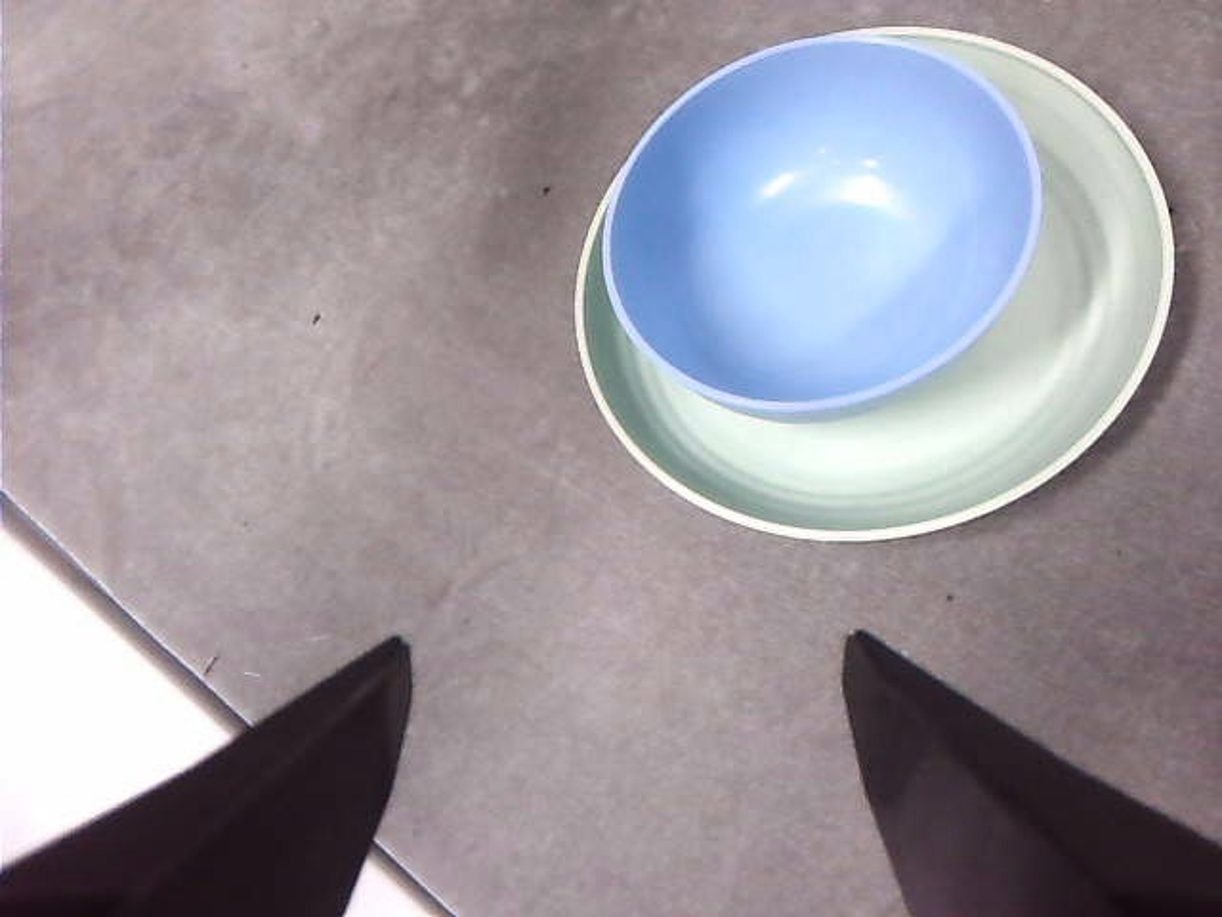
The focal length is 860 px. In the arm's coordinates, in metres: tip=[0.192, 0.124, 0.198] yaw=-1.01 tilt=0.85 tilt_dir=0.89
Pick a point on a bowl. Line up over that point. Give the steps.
Bowl: at (825, 214)
Where the gripper would land: (812, 761)
Offset right in the image ≈ 0.023 m
Offset up in the image ≈ 0.202 m
Image right, in the arm's axes = (cos(yaw), sin(yaw)) = (cos(-1.01), sin(-1.01)) = (0.532, -0.847)
Image up, in the arm's axes = (-sin(yaw), cos(yaw)) = (0.847, 0.532)
Move = offset right · image right + offset up · image up = 0.023 · (0.532, -0.847) + 0.202 · (0.847, 0.532) = (0.183, 0.088) m
Goal = tip + move = (0.192, 0.124) + (0.183, 0.088) = (0.375, 0.212) m
Distance to move = √(0.183² + 0.088²) = 0.203 m
Lined up before the move (within 0.02 m)? 0.203 ≥ 0.02, so no
